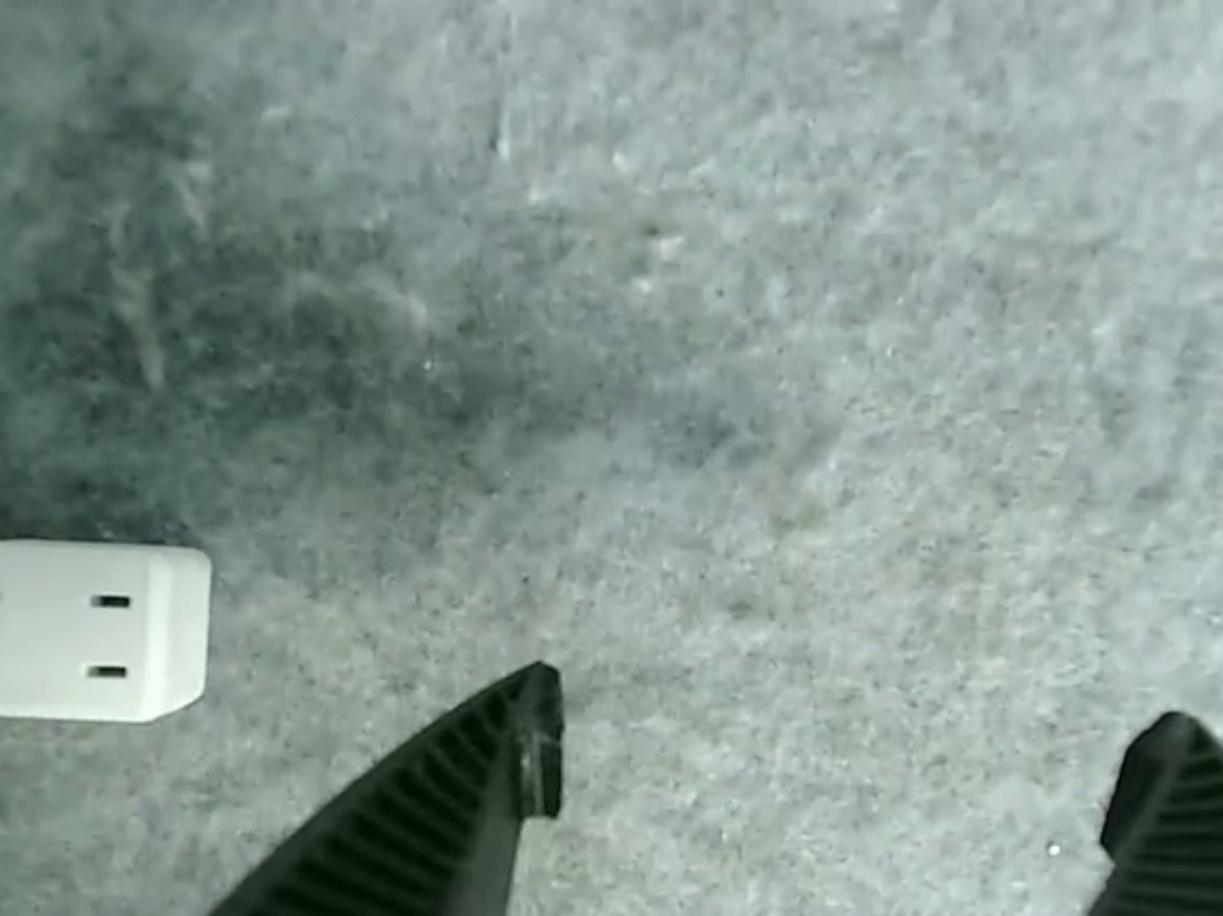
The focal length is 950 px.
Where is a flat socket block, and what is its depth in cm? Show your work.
Position in the image: (68, 629)
Opposite edges: (69, 721), (75, 543)
Size in pixels = sqrt((75 - 69)**2 + (721 - 543)**2) = 178 px
Actual size ~ 2.9 cm
Distance from the camera = focal length * actual size / size in pixels = 950 * 2.9 / 178 = 15.5 cm
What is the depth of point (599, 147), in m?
0.171
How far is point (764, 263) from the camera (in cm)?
17.3
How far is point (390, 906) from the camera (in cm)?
8.6
